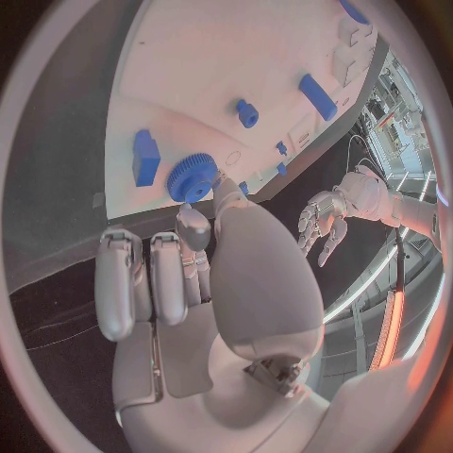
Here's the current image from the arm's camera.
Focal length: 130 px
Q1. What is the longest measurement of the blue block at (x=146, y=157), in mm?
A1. about 33 mm

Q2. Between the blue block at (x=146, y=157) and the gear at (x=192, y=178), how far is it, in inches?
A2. about 3.0 in

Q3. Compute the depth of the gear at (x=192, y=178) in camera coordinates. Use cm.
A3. about 13.6 cm

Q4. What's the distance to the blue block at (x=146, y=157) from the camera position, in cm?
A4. about 6.2 cm

